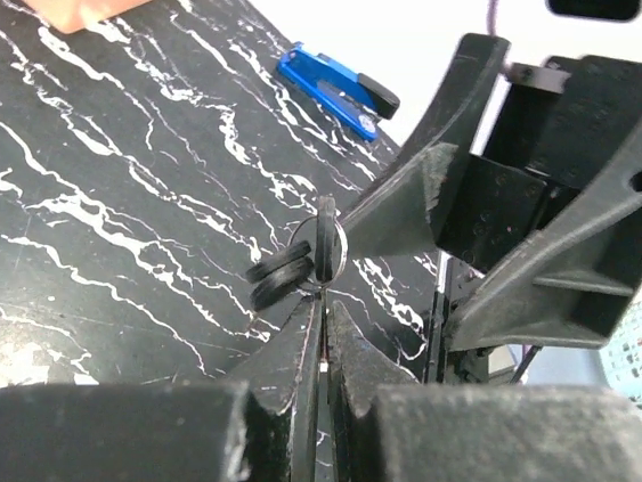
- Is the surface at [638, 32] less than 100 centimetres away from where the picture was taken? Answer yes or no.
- yes
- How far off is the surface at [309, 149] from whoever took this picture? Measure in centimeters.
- about 48.6 centimetres
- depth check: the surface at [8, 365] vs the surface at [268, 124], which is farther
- the surface at [268, 124]
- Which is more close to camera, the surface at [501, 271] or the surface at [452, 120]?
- the surface at [501, 271]
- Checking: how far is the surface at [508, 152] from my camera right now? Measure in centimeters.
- about 20.8 centimetres
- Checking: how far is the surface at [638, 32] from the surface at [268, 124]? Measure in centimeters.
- about 44.5 centimetres
